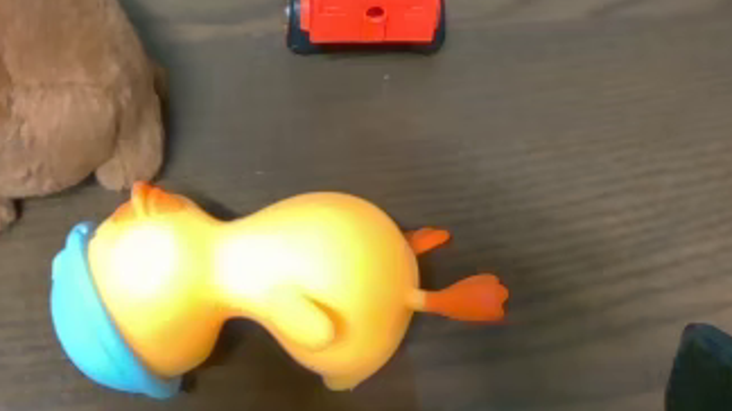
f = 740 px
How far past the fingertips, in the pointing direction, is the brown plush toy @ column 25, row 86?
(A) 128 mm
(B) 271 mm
A
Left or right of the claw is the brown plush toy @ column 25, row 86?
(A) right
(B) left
B
